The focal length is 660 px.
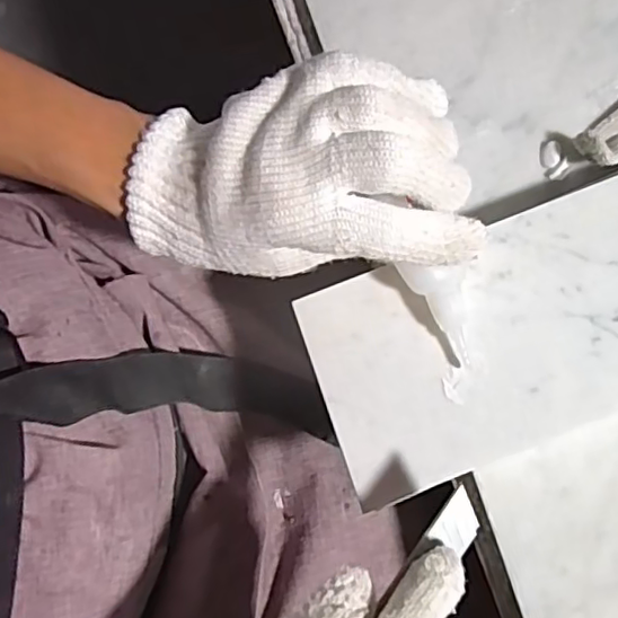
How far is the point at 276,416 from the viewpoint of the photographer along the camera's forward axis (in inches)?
16.60

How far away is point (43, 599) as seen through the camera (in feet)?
0.994

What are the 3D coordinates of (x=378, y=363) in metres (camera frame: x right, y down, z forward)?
(0.034, 0.025, 0.310)

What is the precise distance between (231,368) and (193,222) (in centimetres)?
15.2

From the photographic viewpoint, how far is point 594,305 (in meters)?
0.294

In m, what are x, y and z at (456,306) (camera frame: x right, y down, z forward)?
(0.067, -0.002, 0.291)

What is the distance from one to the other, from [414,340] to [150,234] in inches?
4.98

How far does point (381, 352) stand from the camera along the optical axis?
0.311 meters

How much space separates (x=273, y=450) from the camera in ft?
1.405

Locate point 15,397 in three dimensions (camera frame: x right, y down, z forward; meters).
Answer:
(-0.117, 0.035, 0.300)

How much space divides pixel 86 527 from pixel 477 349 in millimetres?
188

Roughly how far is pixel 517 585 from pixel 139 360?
216 millimetres

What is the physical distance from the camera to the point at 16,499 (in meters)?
0.303

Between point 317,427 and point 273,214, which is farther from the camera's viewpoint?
point 317,427

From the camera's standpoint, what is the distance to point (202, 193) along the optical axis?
0.903 ft

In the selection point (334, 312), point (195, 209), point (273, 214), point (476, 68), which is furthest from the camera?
point (476, 68)

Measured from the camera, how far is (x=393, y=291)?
1.032 ft

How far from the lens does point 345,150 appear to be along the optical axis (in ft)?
0.813

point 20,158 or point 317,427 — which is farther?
point 317,427

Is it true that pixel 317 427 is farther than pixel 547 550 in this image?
Yes

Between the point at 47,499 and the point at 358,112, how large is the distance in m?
0.209

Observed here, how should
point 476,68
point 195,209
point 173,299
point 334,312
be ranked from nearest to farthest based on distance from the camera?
point 195,209
point 334,312
point 476,68
point 173,299

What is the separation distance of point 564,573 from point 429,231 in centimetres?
17.7
